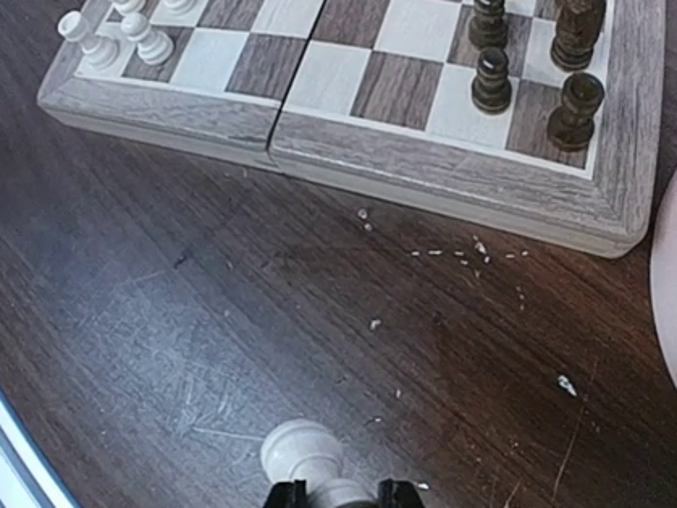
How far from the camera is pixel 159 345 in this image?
226mm

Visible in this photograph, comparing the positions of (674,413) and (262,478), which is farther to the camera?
(262,478)

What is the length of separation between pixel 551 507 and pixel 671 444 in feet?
0.167

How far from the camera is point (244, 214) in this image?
23.1 cm

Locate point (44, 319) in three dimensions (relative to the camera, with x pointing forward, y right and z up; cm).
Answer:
(24.4, -14.5, -3.4)

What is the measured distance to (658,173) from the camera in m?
0.195

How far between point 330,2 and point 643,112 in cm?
13.6

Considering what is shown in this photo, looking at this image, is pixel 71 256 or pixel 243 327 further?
pixel 71 256

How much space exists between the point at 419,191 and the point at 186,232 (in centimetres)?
10.5

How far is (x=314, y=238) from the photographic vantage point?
222mm

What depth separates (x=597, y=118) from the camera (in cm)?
18.1

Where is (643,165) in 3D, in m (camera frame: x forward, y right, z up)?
(0.174, 0.110, 0.030)

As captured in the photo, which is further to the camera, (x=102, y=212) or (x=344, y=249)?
(x=102, y=212)

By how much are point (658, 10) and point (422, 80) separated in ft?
0.353

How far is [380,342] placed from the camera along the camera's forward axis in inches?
8.13

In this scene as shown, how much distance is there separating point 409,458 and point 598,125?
14.0 centimetres

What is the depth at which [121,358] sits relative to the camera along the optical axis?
0.229 m

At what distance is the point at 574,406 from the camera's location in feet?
0.605

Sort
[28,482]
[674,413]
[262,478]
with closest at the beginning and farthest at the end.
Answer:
1. [674,413]
2. [262,478]
3. [28,482]

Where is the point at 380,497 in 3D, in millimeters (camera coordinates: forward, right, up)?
(88, 7, -42)

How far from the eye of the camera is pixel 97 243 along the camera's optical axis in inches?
9.69

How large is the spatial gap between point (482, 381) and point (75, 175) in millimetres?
218

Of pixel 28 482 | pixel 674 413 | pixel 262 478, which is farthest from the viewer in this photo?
pixel 28 482
